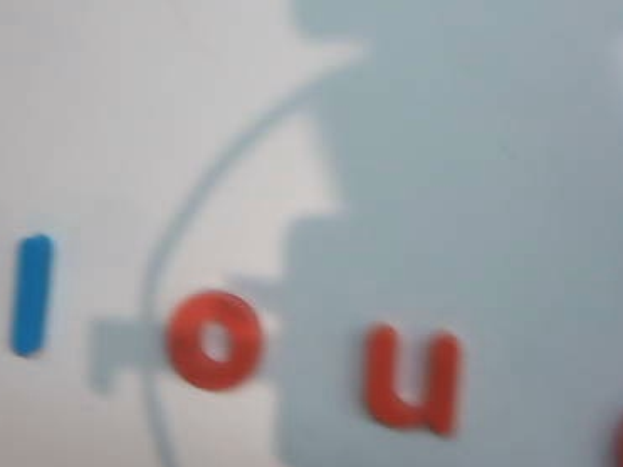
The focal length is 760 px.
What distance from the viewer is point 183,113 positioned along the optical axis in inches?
7.63

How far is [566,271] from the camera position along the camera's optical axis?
0.585 feet

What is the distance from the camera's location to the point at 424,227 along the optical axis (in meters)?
0.184

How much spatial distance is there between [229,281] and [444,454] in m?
0.069

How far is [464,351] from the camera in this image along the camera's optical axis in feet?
0.605

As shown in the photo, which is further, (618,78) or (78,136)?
(78,136)

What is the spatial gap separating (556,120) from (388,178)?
4.1 centimetres

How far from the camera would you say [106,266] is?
0.662 feet

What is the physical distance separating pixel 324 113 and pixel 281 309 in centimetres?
5.0

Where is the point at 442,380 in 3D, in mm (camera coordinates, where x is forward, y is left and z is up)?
(183, -31, -35)

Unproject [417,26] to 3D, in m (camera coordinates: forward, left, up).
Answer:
(0.181, -0.025, 0.049)

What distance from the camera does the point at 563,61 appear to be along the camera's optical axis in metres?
0.175

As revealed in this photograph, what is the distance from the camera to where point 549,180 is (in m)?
0.178

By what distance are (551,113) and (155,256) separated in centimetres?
10.4

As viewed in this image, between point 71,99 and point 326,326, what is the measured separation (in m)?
0.089

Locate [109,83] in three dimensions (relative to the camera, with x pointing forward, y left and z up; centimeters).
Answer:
(19.7, 5.2, 3.9)

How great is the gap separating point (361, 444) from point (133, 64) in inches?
4.43

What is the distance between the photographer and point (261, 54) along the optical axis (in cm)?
18.9

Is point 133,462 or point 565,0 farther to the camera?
point 133,462

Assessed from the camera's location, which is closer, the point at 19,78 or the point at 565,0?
the point at 565,0

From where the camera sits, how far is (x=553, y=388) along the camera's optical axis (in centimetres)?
18.1
